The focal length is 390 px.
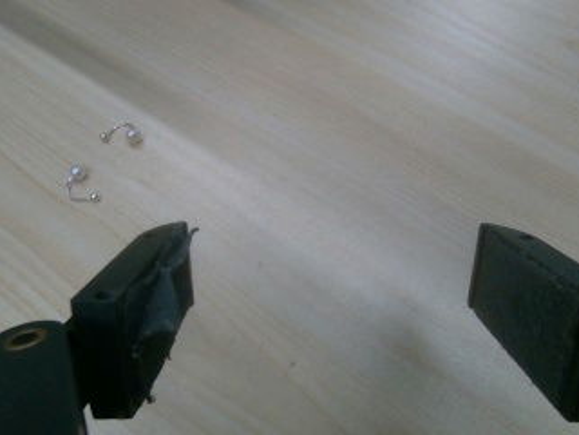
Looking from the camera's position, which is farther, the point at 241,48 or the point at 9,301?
the point at 241,48

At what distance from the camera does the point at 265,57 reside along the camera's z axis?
170 millimetres

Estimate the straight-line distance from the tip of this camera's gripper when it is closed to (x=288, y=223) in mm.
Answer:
30

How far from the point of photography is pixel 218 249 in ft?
0.452

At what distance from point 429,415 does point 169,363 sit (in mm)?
81

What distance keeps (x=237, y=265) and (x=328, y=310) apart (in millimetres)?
34

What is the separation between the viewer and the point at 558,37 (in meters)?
0.167

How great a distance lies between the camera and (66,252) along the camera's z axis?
140 mm

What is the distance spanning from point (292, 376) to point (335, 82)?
0.375 ft

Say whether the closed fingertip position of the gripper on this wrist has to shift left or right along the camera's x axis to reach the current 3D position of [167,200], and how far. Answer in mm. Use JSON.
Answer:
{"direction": "left", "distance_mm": 55}

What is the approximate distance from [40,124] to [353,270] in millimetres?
140

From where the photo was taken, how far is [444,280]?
13.0 cm

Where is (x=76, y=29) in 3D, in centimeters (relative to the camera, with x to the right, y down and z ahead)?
(-9.9, -8.7, 18.3)

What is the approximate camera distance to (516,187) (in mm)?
141

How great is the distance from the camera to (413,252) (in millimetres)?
134

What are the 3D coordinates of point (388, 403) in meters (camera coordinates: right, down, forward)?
(0.030, 0.056, 0.117)

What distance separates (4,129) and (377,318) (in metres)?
0.165

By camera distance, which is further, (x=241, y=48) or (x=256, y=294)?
(x=241, y=48)

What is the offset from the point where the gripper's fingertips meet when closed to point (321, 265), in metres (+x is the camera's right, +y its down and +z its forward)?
(0.001, 0.010, 0.022)

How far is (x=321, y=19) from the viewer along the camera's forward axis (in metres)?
0.177

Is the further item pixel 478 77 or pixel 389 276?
pixel 478 77

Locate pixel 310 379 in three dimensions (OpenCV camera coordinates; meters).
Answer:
(0.006, 0.050, 0.121)

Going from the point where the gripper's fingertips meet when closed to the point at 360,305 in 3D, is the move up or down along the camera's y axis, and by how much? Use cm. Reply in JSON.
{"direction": "down", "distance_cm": 2.2}

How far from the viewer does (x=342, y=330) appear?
4.94 inches

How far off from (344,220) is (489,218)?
51 millimetres
